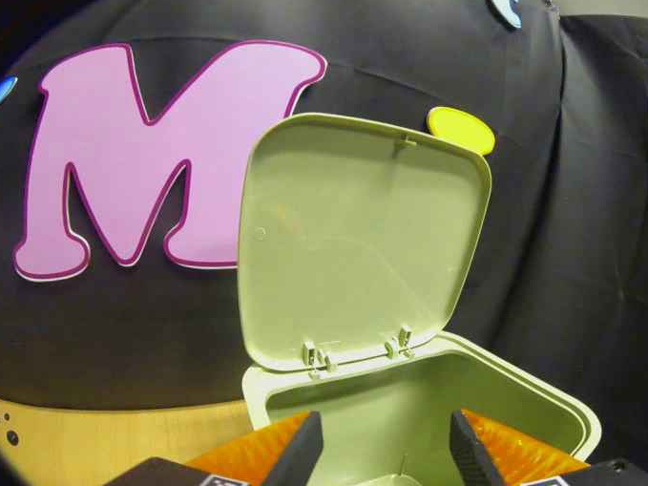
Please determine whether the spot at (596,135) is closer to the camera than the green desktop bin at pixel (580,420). No.
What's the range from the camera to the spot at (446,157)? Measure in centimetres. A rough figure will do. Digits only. 21
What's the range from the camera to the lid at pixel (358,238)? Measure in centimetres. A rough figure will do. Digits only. 21
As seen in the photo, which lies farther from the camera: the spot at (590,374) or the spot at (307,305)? spot at (590,374)
